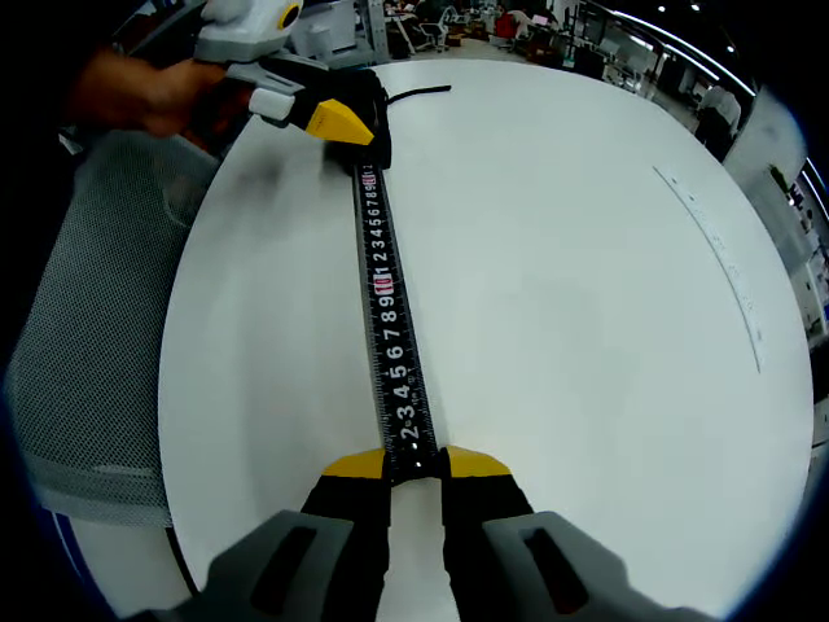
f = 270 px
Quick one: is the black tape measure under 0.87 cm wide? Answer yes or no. No
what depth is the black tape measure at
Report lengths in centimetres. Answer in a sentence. In camera coordinates, the black tape measure has a depth of 11.7 cm.
